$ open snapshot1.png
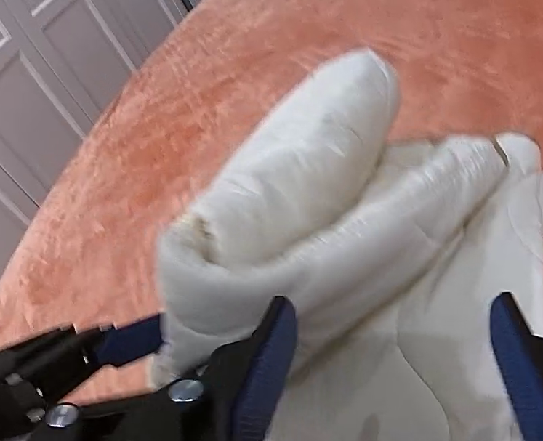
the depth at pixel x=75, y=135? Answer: 156.3 cm.
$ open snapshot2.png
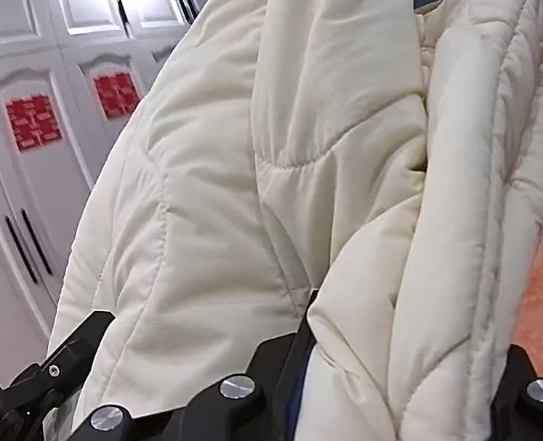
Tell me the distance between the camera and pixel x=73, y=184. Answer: 144.9 cm.
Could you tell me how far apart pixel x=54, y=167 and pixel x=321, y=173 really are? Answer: 150.3 cm.
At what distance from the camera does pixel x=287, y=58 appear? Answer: 12.8 cm.
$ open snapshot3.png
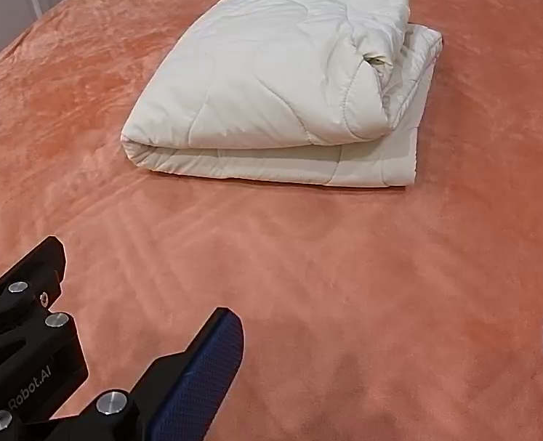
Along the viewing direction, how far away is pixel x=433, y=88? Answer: 45.5 cm.
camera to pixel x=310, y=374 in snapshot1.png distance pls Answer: 27.7 cm.
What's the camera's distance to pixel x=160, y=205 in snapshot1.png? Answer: 61.0 cm.
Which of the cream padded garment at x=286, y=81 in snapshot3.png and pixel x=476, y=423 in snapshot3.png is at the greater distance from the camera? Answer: The cream padded garment at x=286, y=81 in snapshot3.png.
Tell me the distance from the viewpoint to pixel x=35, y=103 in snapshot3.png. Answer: 56.9 cm.
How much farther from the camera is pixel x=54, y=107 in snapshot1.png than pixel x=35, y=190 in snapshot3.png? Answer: 103.9 cm.
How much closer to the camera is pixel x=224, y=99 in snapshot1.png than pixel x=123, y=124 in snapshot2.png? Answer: 94.8 cm.
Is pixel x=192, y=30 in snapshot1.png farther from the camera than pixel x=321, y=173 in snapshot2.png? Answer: Yes.
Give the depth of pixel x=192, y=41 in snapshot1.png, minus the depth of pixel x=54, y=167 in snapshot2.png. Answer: -37.2 cm.
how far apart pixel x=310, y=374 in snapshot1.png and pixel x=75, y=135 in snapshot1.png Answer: 155.4 cm.
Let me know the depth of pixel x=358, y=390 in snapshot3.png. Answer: 26.4 cm.
